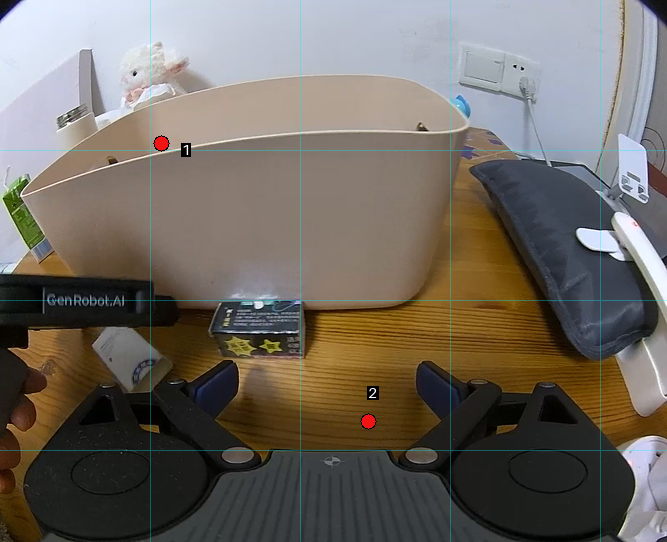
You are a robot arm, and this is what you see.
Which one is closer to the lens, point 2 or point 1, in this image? Point 2
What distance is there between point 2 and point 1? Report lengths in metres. 0.337 m
